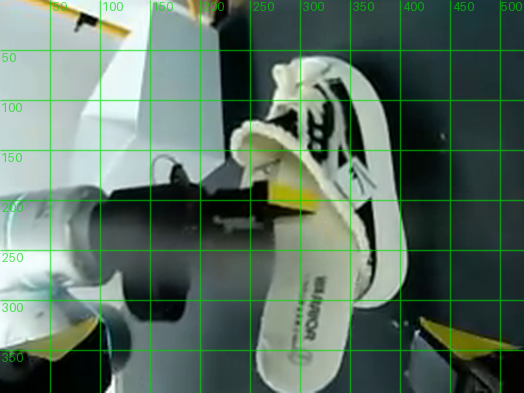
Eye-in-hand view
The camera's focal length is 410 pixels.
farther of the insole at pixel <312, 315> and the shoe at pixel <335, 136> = the shoe
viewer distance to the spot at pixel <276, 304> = 29.9cm
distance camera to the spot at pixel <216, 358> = 51.0cm
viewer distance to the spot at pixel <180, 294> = 31.8cm
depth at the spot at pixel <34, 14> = 169.7cm
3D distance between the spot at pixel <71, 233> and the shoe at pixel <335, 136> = 24.1cm
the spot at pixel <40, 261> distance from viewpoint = 33.2cm
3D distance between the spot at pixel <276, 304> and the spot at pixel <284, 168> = 11.7cm
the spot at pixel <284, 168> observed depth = 35.4cm
